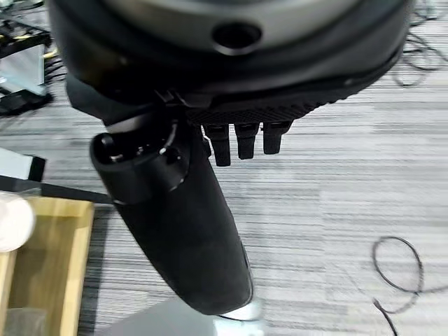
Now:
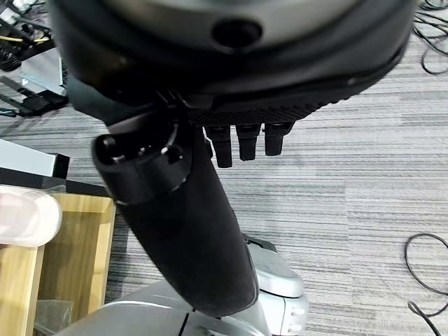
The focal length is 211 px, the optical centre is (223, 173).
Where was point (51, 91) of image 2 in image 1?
[29, 90]
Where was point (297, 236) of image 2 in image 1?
[276, 237]
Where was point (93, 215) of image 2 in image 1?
[69, 220]
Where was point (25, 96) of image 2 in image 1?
[3, 95]
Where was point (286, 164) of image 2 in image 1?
[266, 168]
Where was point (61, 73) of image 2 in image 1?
[41, 72]
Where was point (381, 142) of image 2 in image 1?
[354, 148]
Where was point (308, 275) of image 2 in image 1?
[285, 274]
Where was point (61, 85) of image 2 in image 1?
[41, 84]
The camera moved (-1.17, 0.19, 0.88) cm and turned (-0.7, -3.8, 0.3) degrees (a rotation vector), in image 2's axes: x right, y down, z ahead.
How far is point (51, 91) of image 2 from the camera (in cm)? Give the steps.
Same point in image 1: (29, 90)
Lens distortion: small
Corrected for the turn = (29, 90) rotated by (0.7, 3.8, -0.3) degrees = (52, 93)
Disparity in y = 93 - 91 = 2 px, too small to triangulate
Estimated depth ≈ 69.1 cm
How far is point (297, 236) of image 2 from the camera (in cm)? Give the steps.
Same point in image 1: (276, 237)
Lens distortion: small
Corrected for the turn = (276, 237) rotated by (0.7, 3.8, -0.3) degrees = (291, 235)
Disparity in x = 291 - 297 = -6 px, too small to triangulate
Estimated depth ≈ 51.9 cm
